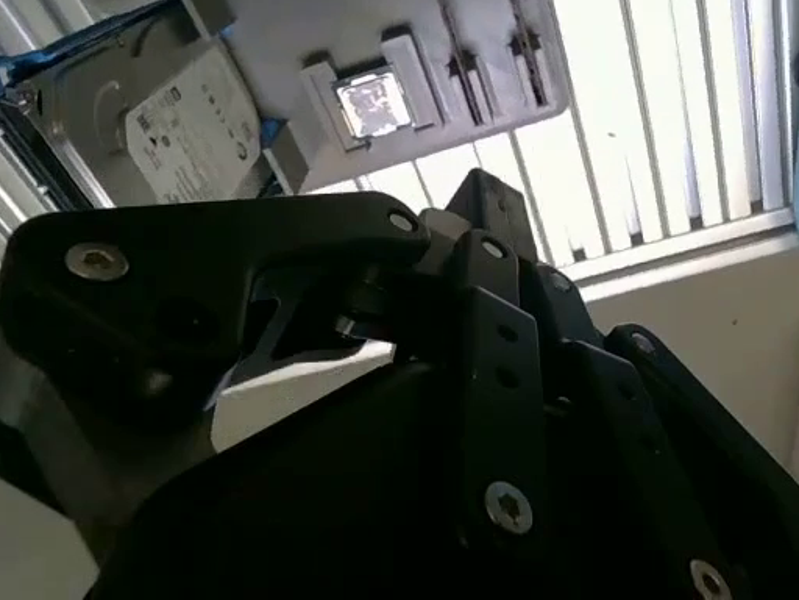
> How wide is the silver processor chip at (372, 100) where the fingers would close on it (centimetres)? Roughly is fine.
Approximately 4 cm.
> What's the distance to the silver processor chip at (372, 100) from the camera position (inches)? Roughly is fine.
Approximately 13 in.
